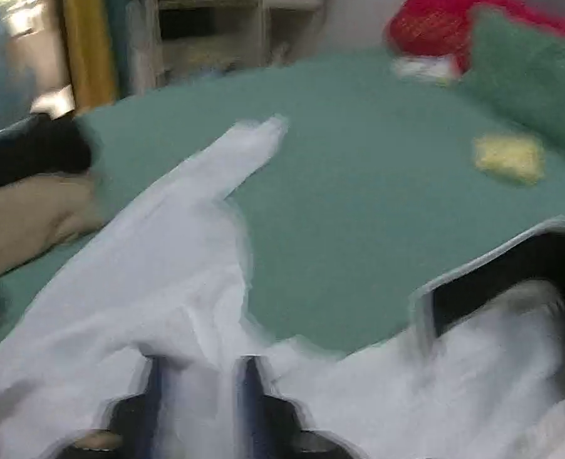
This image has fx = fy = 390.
(1) Quick sanity check: the spot at (356, 18) more than 800 millimeters out from the camera?
Solution: yes
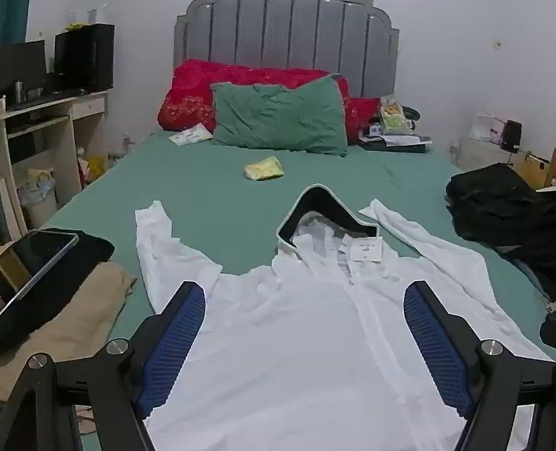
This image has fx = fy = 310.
(2) Quick sanity check: the spot at (446, 120) more than 900 millimeters out from the camera?
Solution: yes
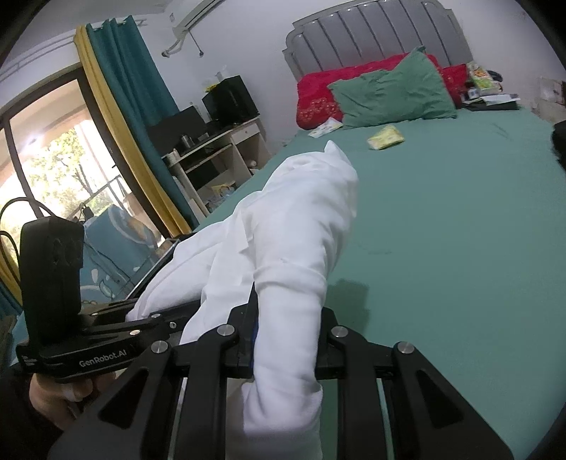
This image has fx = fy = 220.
(3) Quick sanity check: the spot at (364, 361) more than 80 millimeters out from the camera?
Solution: no
